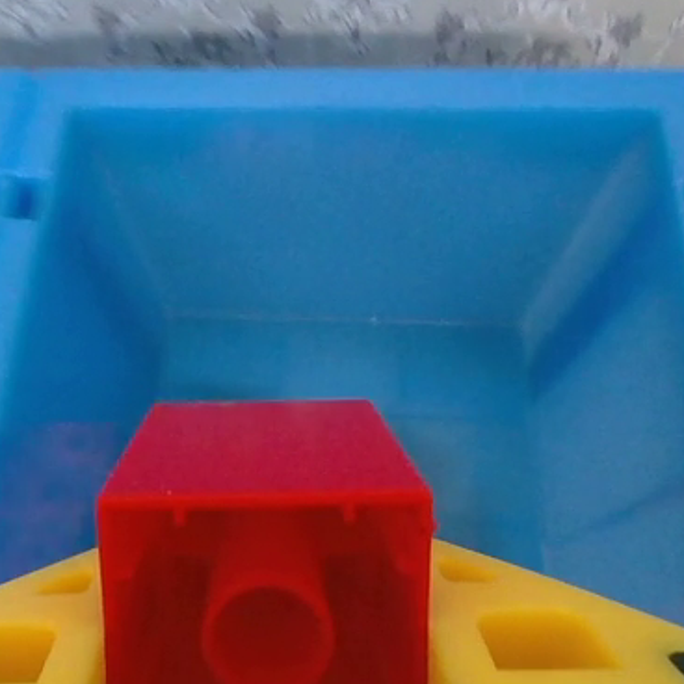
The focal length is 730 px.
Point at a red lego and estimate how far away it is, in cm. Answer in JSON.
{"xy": [264, 526], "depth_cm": 6.9}
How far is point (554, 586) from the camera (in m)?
0.08
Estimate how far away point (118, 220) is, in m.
0.20
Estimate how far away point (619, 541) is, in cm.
16.7
